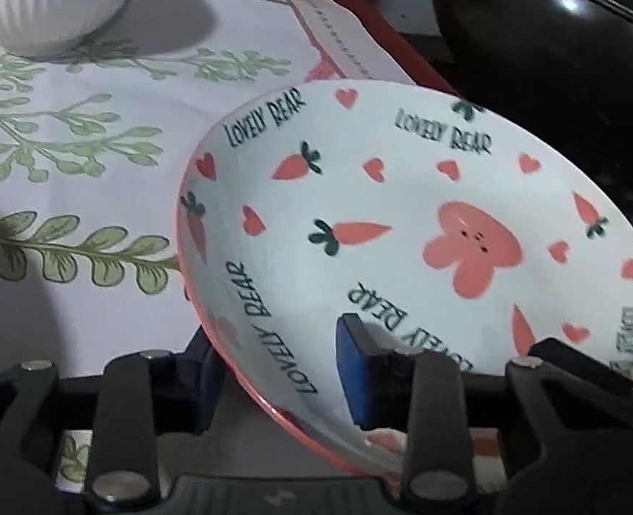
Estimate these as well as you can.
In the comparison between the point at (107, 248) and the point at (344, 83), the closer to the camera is the point at (107, 248).
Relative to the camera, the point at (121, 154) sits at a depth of 223 mm.
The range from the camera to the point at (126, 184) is 211 mm.
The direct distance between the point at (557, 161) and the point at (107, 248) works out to 208 mm.
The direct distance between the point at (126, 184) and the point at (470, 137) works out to 162 mm.
